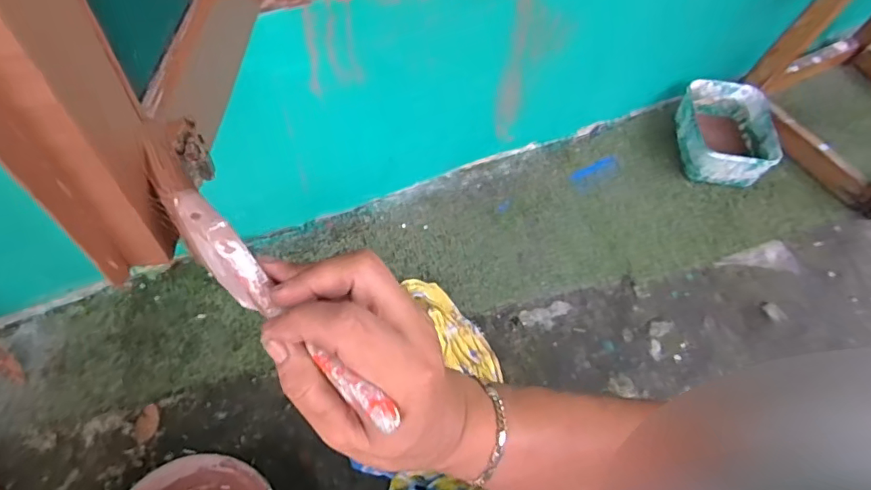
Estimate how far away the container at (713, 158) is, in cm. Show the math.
Edges: (675, 138), (779, 138)
Real size ≈ 19.8 cm
Apparent size = 779 - 675 = 104 px
Focal length ≈ 520 px
Depth = focal length * real size / apparent size = 520 * 19.8 / 104 = 99.0 cm
